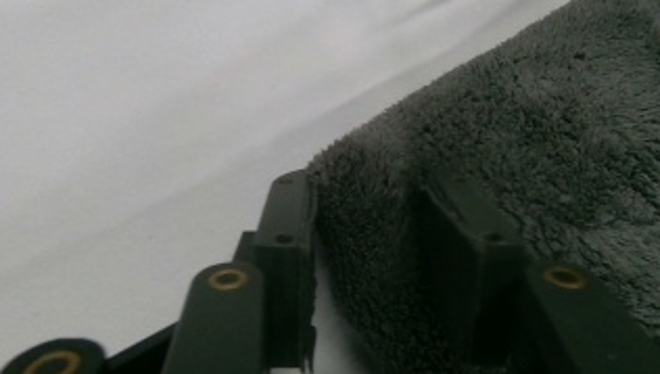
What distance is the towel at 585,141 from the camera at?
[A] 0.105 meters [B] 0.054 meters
[A] 0.105 meters

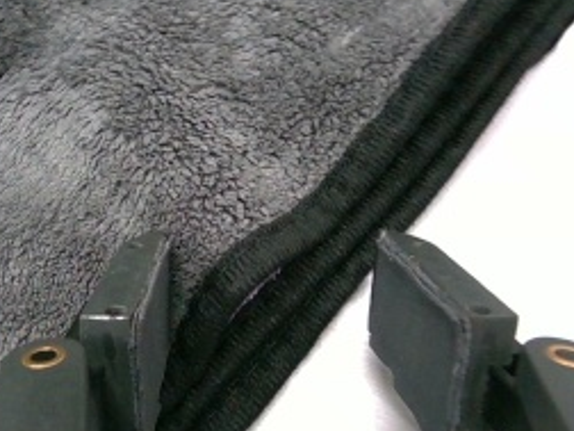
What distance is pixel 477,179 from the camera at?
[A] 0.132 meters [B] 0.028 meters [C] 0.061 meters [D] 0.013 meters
[A] 0.132 meters

